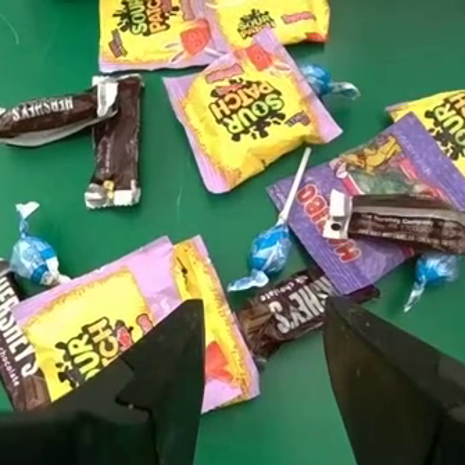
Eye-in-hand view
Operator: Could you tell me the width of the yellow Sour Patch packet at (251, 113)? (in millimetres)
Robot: roughly 73 mm
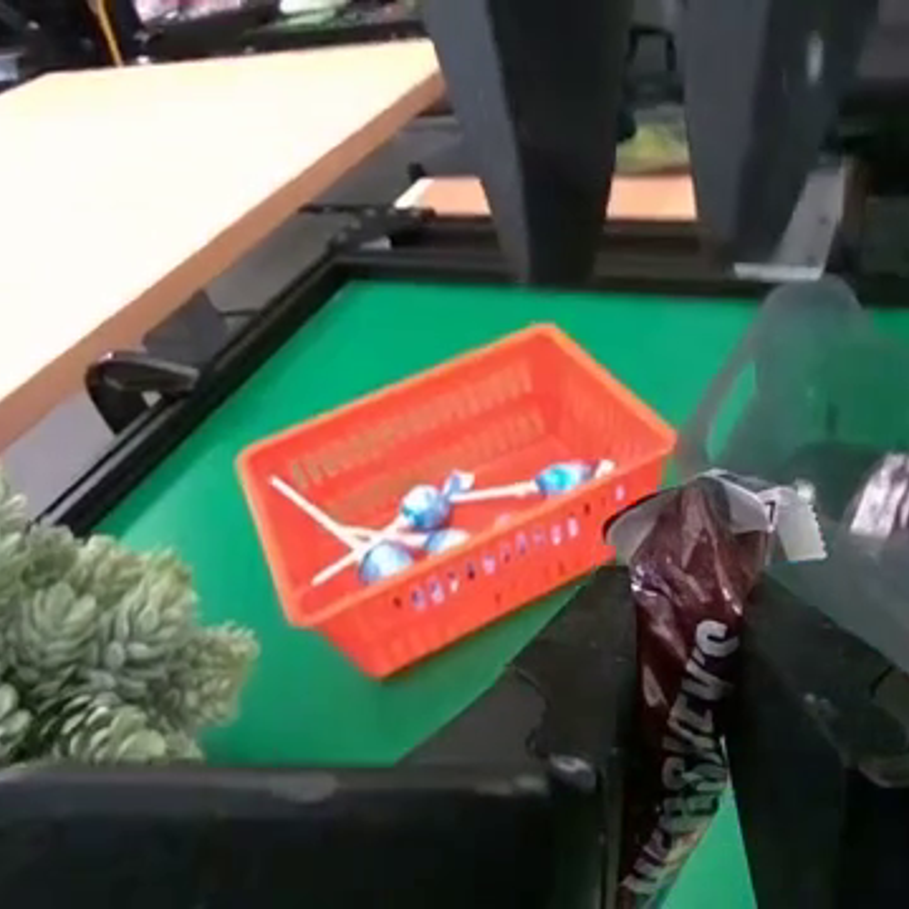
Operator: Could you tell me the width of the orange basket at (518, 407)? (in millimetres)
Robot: roughly 153 mm
